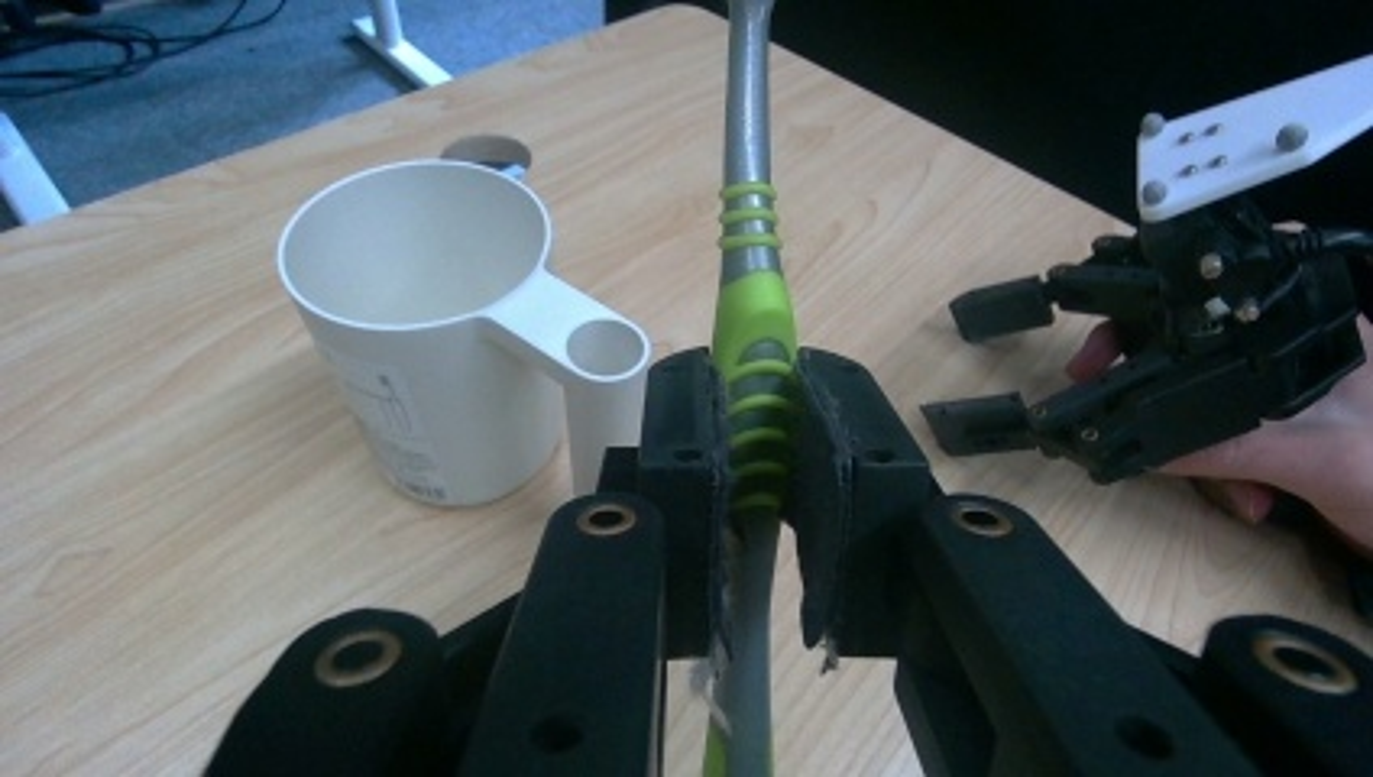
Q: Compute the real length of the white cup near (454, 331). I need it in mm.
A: 111 mm
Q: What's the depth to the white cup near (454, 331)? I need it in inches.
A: 7.2 in
